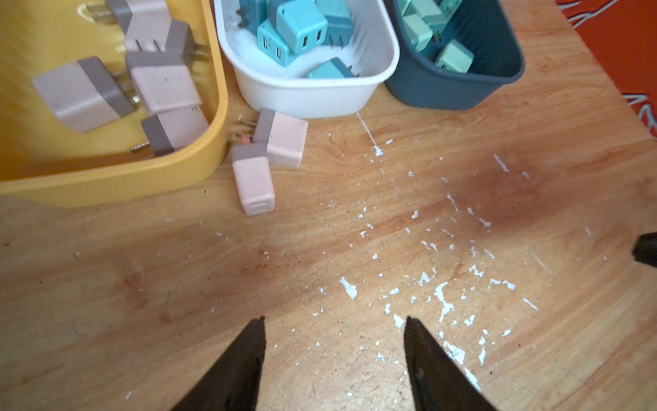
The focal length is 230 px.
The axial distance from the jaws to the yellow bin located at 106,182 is 0.065 m.
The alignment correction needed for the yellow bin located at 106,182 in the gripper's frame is 0.135 m to the left and 0.034 m up.
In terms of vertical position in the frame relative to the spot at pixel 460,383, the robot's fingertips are further up.
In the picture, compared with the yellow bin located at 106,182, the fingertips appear lower.
